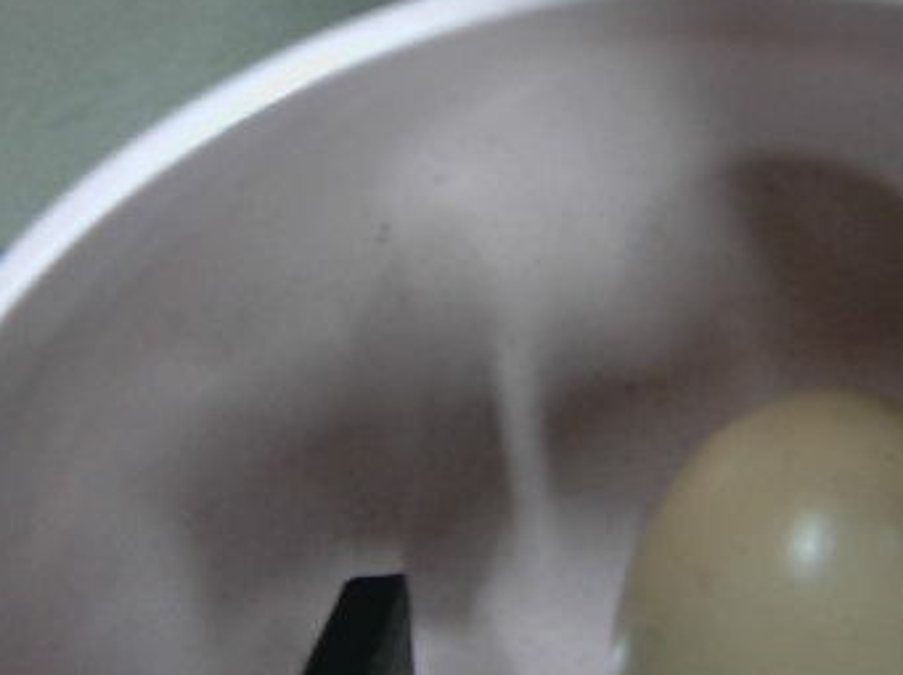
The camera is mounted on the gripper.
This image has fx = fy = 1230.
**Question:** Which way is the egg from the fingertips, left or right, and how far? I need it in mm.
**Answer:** 6 mm to the right

